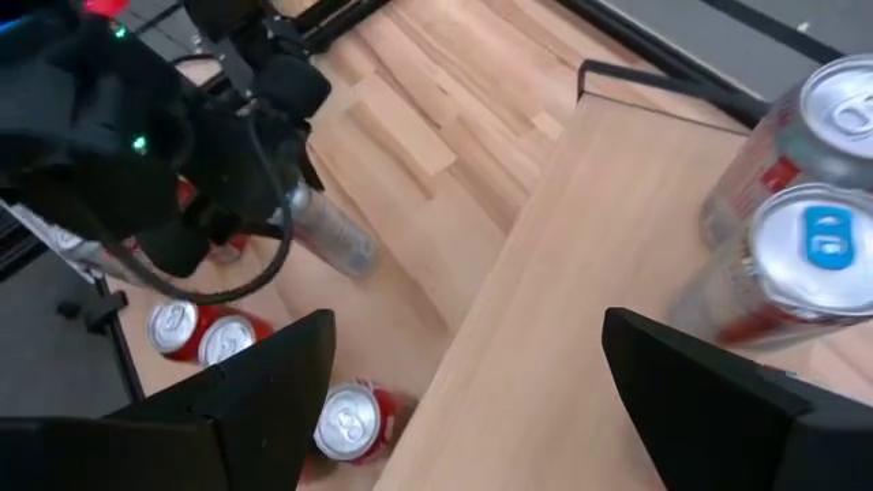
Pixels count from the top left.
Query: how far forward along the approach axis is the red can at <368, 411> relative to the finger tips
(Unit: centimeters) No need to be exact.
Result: 17 centimeters
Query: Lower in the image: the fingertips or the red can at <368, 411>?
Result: the red can at <368, 411>
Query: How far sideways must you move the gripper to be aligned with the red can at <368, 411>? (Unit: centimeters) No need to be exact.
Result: left by 6 centimeters
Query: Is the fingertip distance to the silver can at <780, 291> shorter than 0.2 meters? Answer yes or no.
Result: yes
